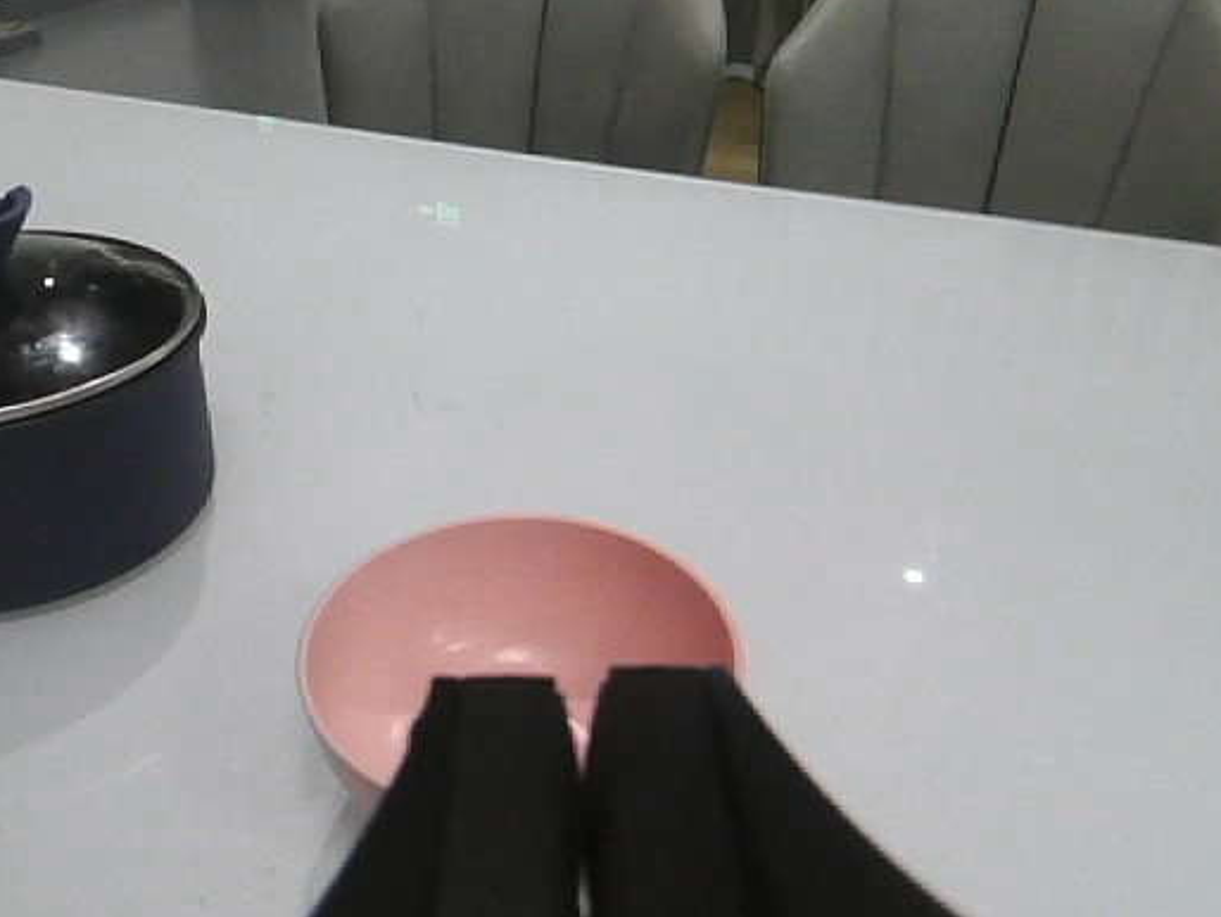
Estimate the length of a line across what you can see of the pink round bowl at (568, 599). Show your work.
Real size ≈ 13.6 cm
Edges: (300, 687), (709, 589)
Size in the image = √((709 - 300)² + (687 - 589)²) = 421 px
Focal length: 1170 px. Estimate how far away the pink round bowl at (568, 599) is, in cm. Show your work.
Depth = focal length × real size / size in the image = 1170 × 13.6 / 421 = 37.8 cm
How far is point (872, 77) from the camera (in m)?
1.216
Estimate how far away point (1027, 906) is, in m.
0.353
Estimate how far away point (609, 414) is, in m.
0.594
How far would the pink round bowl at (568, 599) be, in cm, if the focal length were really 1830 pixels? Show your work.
Depth = focal length × real size / size in the image = 1830 × 13.6 / 421 = 59.1 cm
